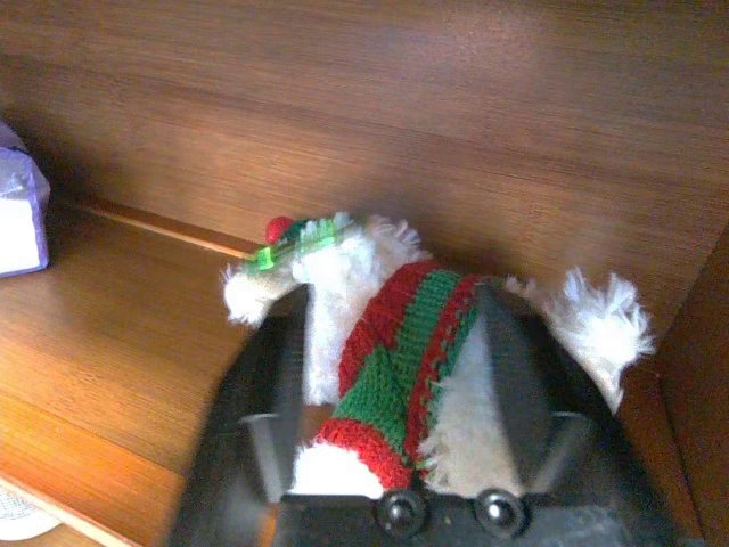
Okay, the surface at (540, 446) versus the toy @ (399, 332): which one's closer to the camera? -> The surface at (540, 446).
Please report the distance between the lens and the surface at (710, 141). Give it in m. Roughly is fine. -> 0.17 m.
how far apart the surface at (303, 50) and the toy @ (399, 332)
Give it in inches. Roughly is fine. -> 6 in.
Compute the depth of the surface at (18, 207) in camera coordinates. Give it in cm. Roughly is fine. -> 23 cm.
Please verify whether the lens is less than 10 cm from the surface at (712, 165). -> No.
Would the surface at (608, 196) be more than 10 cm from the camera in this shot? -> Yes.
